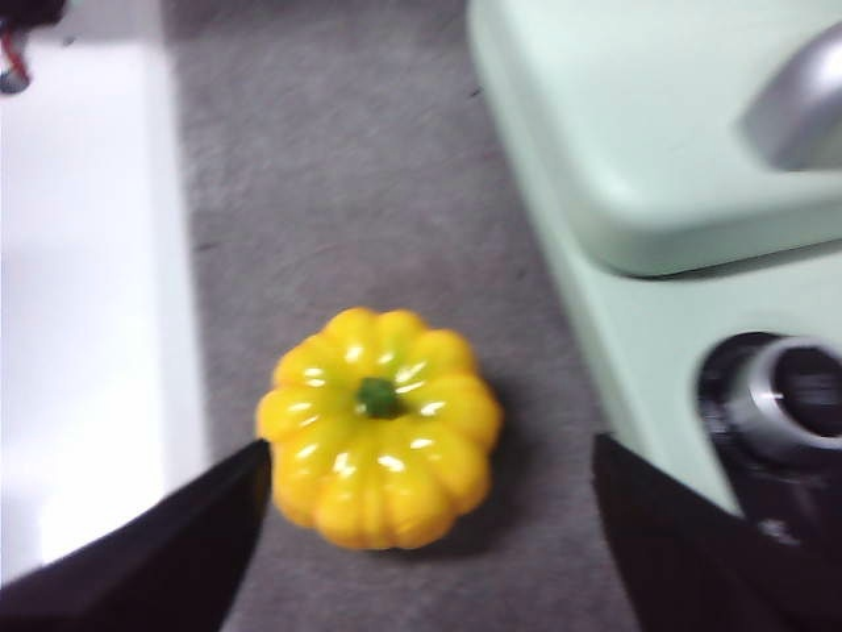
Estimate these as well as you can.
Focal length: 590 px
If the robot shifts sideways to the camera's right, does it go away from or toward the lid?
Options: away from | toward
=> toward
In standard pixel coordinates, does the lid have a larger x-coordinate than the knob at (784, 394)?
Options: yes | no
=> no
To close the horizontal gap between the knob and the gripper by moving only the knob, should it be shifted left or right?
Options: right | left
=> left
